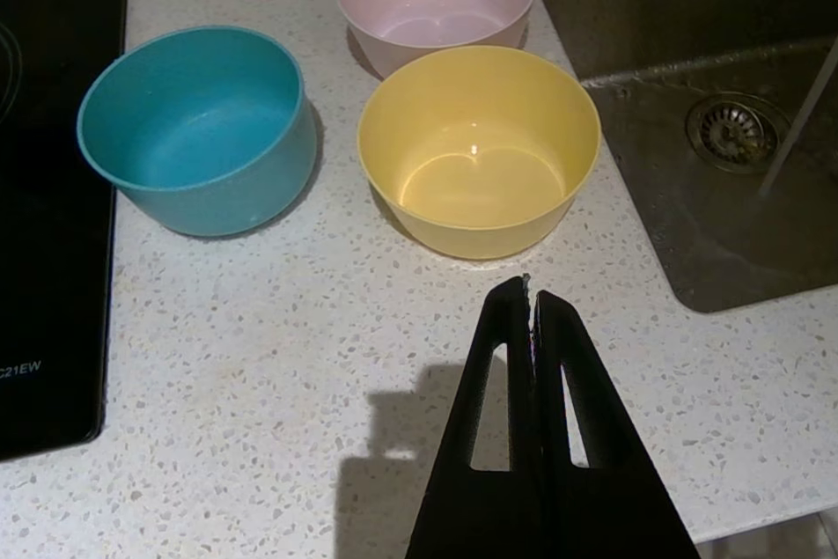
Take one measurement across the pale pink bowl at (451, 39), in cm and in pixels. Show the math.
Real span ≈ 9.4 cm
Opposite edges: (356, 39), (519, 39)
Span in the image = 519 - 356 = 163 px
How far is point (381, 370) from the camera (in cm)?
26.7
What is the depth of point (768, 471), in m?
0.243
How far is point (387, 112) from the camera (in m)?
0.297
